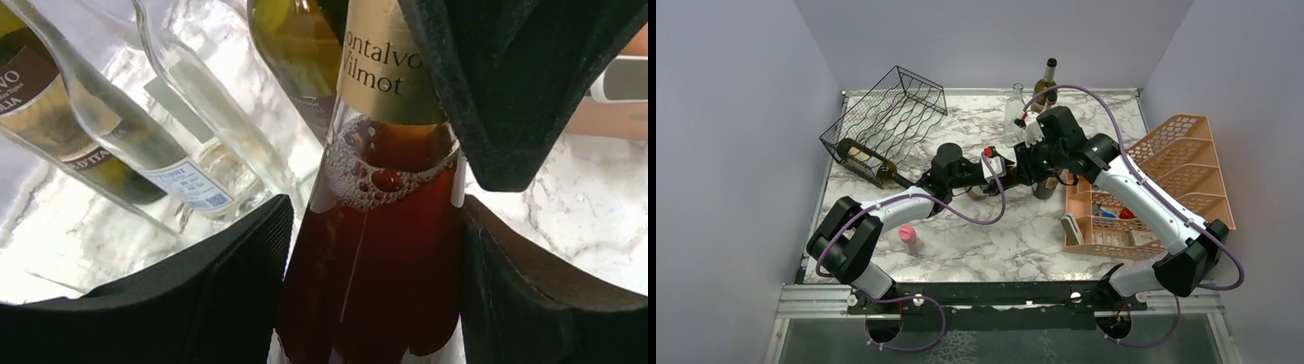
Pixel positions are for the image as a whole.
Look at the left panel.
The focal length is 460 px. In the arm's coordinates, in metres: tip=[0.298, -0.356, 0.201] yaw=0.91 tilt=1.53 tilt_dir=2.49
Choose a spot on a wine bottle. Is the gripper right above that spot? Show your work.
Wine bottle: at (372, 311)
Spot straight below the gripper: (465, 345)
Offset right in the picture ≈ 0.008 m (as if seen from straight overhead; perspective puts the point's pixel left of the landing spot)
Offset up in the picture ≈ -0.041 m (as if seen from straight overhead; perspective puts the point's pixel above the landing spot)
Picture right, in the arm's axes = (cos(yaw), sin(yaw)) = (cos(0.91), sin(0.91)) = (0.614, 0.790)
Picture up, in the arm's axes = (-sin(yaw), cos(yaw)) = (-0.790, 0.614)
Move = offset right × picture right + offset up × picture up = 0.008 × (0.614, 0.790) + (-0.041) × (-0.790, 0.614) = (0.037, -0.019) m
Target = tip + move = (0.298, -0.356) + (0.037, -0.019) = (0.335, -0.375) m
Length of the move = √(0.037² + (-0.019)²) = 0.042 m
Lined up (within 0.02 m)? 0.042 ≥ 0.02, so no
